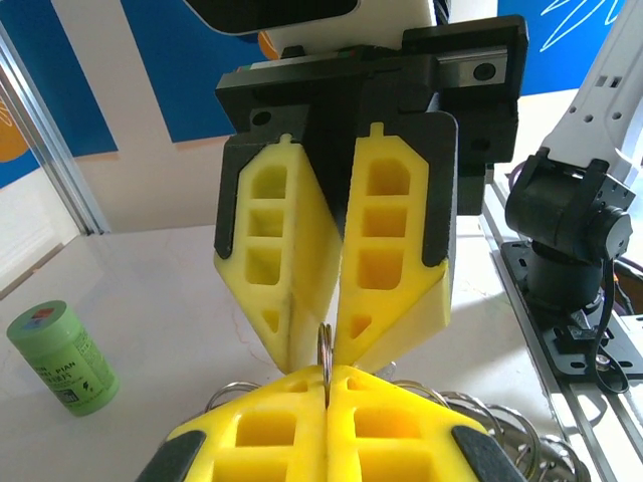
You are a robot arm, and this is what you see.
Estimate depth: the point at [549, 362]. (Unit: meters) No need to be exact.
~0.34 m
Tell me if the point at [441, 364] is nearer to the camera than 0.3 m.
Nope
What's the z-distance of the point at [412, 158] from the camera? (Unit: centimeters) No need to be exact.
~10 cm
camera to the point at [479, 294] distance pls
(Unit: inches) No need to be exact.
~17 in
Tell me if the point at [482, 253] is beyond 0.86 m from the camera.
Nope
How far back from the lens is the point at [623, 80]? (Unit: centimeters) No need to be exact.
~28 cm
